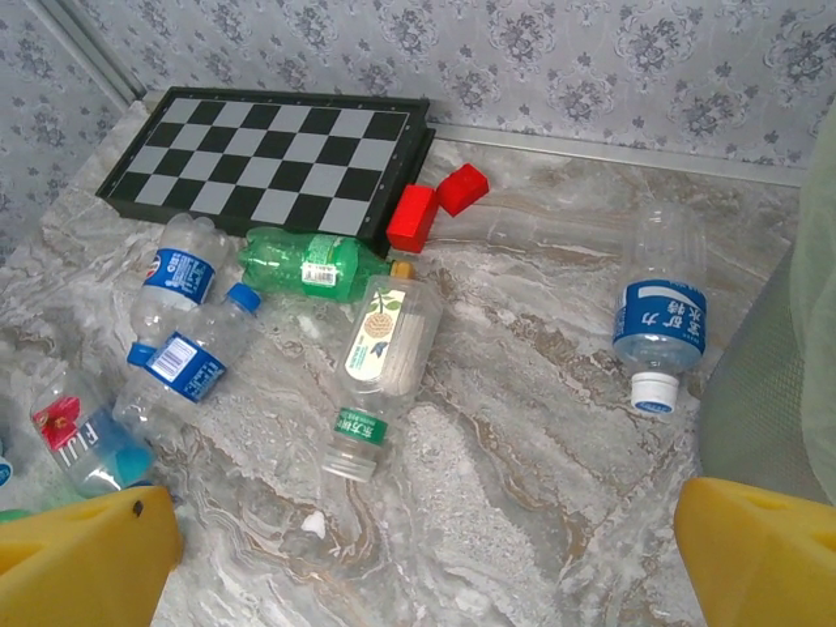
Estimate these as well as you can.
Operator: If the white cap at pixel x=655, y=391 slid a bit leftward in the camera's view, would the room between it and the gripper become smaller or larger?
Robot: smaller
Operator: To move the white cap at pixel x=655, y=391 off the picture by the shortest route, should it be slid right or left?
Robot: right
